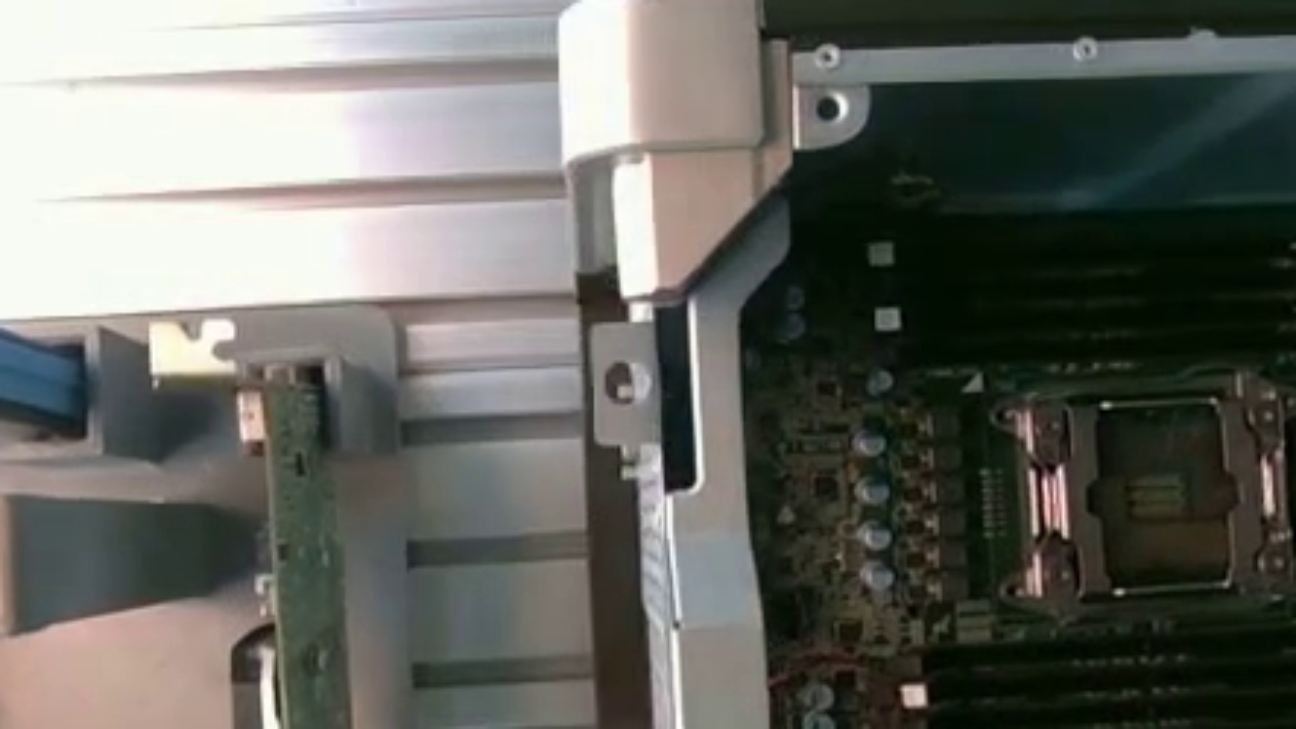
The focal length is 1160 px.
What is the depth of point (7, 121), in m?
0.381
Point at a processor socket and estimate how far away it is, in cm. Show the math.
Pixel: (1157, 499)
Opposite edges: (1026, 504), (1286, 482)
Apparent size = √((1286 − 1026)² + (504 − 482)²) = 261 px
True size ≈ 8.5 cm
Depth = focal length × true size ÷ apparent size = 1160 × 8.5 ÷ 261 = 37.8 cm
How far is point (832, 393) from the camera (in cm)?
36.4
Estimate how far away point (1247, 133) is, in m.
0.296
